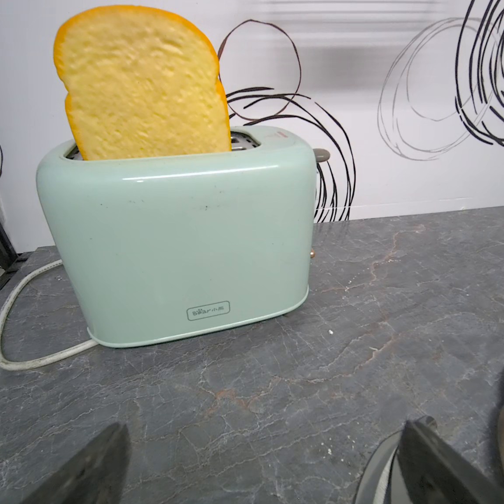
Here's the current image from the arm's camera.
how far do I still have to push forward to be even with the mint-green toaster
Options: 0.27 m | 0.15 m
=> 0.15 m
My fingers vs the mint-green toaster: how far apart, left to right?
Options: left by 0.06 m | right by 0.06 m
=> left by 0.06 m
